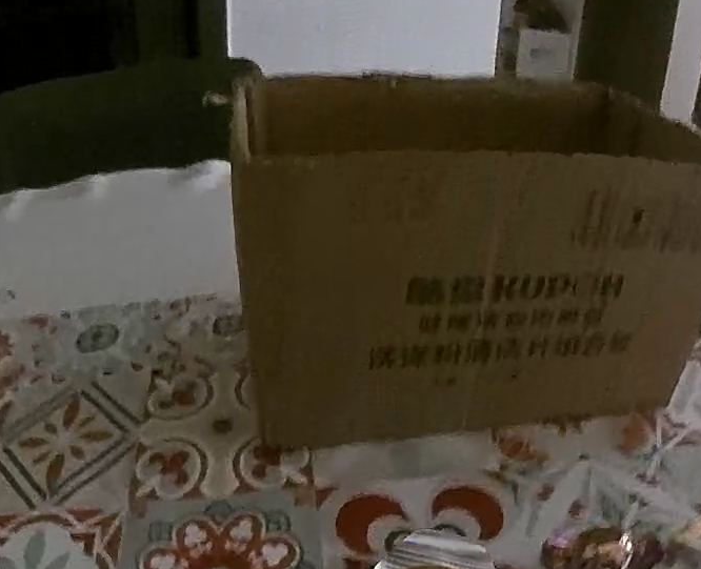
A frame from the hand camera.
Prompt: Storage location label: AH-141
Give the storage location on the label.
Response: AH-141

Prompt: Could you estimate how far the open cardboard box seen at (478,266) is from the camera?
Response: 265 mm

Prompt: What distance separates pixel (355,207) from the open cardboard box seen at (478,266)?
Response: 59 mm

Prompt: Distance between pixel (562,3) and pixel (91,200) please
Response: 3491 mm

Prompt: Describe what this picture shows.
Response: An open brown cardboard box with dark printed writing stands on a surface covered in a colourful tile-like pattern, with some shiny items at the bottom edge.

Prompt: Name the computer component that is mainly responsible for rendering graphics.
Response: The graphics card (GPU)

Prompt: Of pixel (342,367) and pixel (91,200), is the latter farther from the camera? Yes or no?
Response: Yes

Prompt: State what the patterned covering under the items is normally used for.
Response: Covering and protecting a table

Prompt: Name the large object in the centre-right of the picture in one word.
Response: Box

